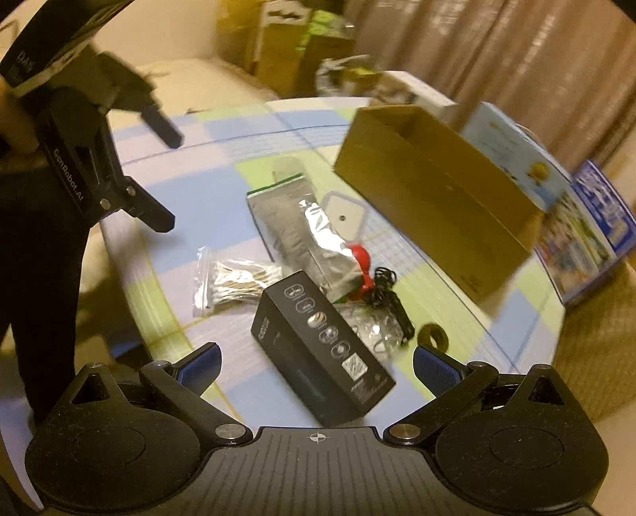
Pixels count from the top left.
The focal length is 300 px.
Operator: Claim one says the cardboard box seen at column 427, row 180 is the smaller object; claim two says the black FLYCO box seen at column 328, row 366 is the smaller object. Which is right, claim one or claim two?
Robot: Claim two.
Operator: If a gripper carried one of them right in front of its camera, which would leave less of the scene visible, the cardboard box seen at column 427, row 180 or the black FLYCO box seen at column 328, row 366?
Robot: The cardboard box.
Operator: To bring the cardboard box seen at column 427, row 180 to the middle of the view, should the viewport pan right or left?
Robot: Right.
